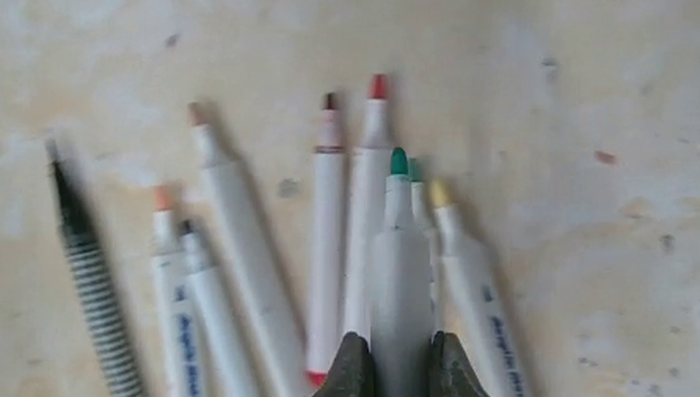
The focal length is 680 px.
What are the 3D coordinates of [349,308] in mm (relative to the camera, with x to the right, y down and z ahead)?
(0, 33, 202)

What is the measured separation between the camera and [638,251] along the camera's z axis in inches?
6.97

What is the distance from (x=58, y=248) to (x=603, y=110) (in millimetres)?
185

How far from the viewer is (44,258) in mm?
248

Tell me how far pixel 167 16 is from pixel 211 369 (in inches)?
4.43

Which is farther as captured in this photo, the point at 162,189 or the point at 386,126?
the point at 162,189

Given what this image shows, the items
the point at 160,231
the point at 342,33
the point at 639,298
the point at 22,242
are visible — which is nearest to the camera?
the point at 639,298

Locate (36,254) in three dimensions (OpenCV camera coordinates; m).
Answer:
(-0.108, 0.020, 0.249)

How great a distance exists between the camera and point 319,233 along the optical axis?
20.4 cm

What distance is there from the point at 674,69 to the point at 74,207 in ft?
0.62

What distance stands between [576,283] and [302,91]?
97 mm

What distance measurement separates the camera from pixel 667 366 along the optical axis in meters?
0.18

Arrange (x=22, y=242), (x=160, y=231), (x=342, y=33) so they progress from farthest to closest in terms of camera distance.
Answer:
1. (x=22, y=242)
2. (x=160, y=231)
3. (x=342, y=33)

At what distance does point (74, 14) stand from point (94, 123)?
0.03m

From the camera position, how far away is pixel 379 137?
0.19 m

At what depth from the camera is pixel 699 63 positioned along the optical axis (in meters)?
0.17

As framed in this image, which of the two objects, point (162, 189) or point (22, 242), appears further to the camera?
point (22, 242)

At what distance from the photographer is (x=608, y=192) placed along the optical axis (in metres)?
0.18

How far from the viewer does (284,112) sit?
209 millimetres

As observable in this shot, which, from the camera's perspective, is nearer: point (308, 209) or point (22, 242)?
point (308, 209)

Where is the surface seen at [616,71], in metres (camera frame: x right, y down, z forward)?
(0.070, -0.033, 0.175)

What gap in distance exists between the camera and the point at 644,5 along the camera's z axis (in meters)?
0.17

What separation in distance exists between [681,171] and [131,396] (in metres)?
0.19
